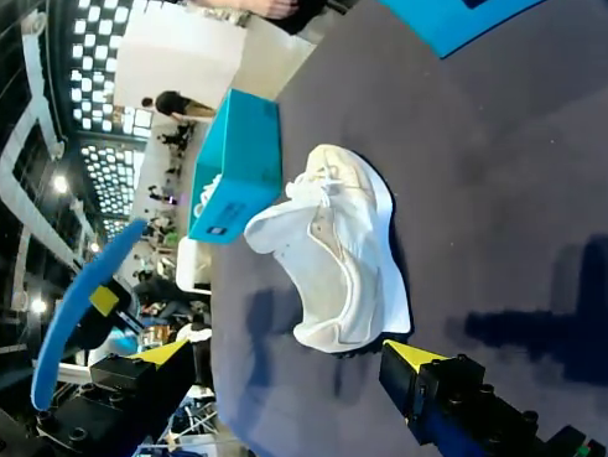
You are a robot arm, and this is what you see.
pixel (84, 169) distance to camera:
5.721 m
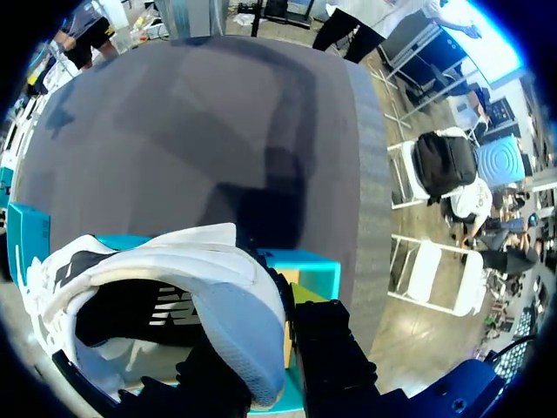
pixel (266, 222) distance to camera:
0.348 m
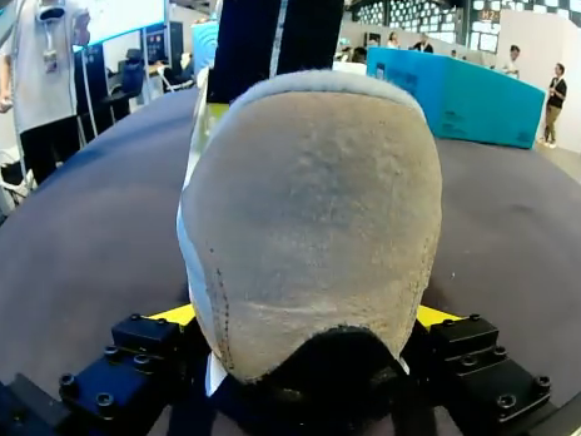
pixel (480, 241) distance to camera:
0.175 m
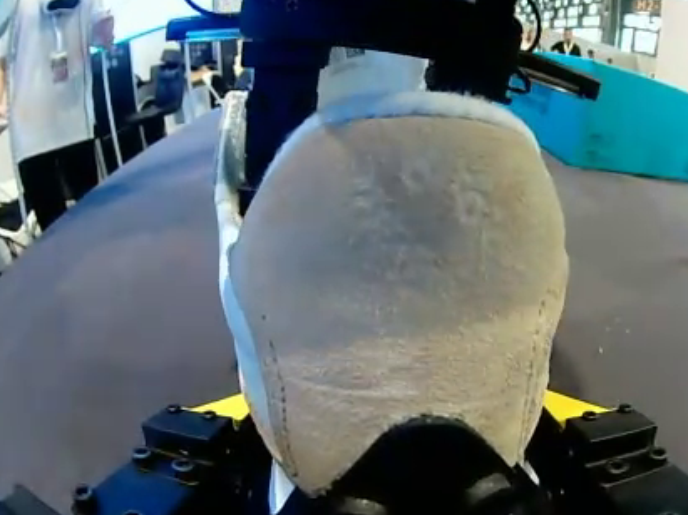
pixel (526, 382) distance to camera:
0.061 m
